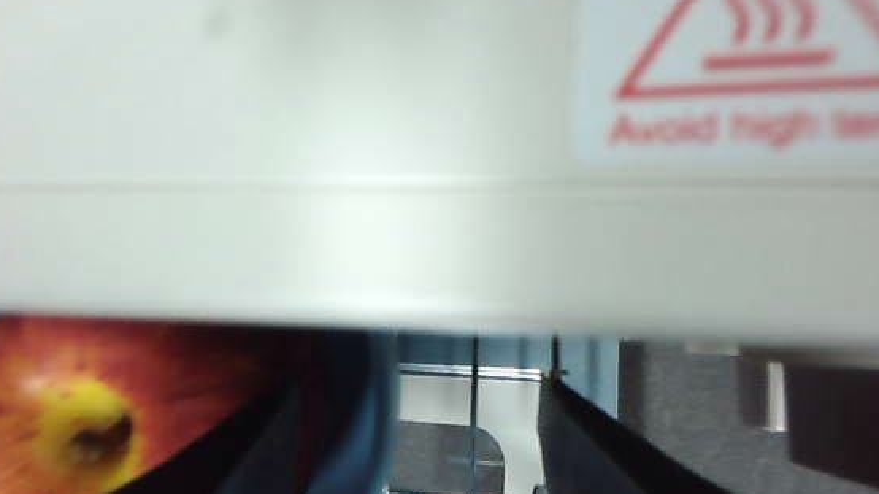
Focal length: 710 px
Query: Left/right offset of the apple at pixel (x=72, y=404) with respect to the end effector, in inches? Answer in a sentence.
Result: The TCP must translate sideways to align with the apple at pixel (x=72, y=404), by 2.6 inches left.
